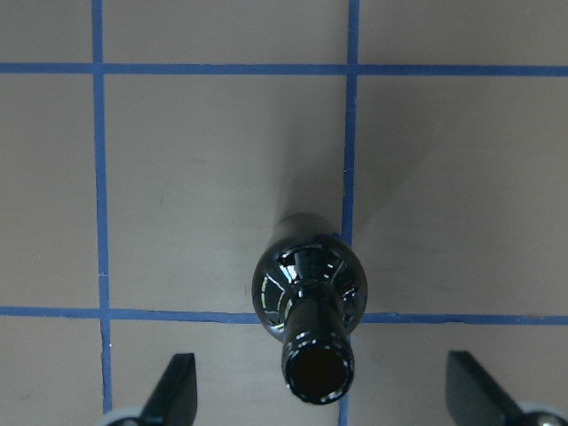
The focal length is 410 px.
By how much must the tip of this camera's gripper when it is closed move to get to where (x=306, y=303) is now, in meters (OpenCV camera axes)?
(-0.003, -0.015, 0.035)

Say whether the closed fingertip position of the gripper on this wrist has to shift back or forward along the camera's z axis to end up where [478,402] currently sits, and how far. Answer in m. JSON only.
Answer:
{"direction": "back", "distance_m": 0.039}

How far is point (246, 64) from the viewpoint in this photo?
1.261 ft

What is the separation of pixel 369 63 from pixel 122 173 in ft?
0.844

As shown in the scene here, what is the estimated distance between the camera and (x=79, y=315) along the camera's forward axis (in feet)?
1.359

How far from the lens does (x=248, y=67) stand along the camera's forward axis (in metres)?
0.384

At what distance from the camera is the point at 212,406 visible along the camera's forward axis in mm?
422

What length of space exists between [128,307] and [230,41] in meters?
0.278

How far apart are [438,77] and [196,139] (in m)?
0.235

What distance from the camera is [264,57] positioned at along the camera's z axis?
38.4 centimetres

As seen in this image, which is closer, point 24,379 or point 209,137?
point 209,137

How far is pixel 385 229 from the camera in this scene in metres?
0.399

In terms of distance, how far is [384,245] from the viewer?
40.1cm

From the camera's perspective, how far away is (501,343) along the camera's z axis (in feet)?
1.343

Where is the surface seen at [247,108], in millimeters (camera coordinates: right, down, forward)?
(-39, -98, 389)

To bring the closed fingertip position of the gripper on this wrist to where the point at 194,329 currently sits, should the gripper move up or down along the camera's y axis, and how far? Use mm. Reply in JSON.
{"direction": "down", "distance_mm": 60}

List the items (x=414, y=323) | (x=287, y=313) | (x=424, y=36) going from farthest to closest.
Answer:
1. (x=414, y=323)
2. (x=424, y=36)
3. (x=287, y=313)

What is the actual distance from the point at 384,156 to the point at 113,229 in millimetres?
274

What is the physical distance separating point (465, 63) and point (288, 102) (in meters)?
0.168

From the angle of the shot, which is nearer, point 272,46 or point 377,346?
point 272,46

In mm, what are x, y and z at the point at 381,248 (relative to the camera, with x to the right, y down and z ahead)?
(91, 36, 401)

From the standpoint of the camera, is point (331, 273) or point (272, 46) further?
point (272, 46)

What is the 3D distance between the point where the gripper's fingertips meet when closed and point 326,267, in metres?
0.076

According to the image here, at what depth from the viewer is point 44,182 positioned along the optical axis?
15.75 inches

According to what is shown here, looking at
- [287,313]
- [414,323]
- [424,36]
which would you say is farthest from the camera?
[414,323]

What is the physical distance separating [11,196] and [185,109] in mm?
193

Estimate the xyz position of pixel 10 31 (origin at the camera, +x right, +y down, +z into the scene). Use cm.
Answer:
(-26.3, -17.1, 38.5)
